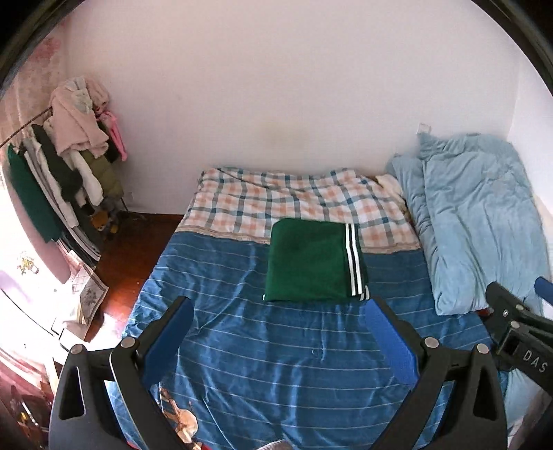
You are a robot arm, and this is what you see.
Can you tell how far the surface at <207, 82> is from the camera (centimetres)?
That's 81.8 cm.

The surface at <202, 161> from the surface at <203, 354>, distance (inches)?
It's about 41.0 in.

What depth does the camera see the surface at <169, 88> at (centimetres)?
Somewhere near 83.3 cm.

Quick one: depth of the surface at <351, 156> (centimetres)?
Somewhere near 101.7 cm.

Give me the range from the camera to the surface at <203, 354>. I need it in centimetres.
Approximately 51.5 cm.

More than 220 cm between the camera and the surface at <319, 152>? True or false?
false

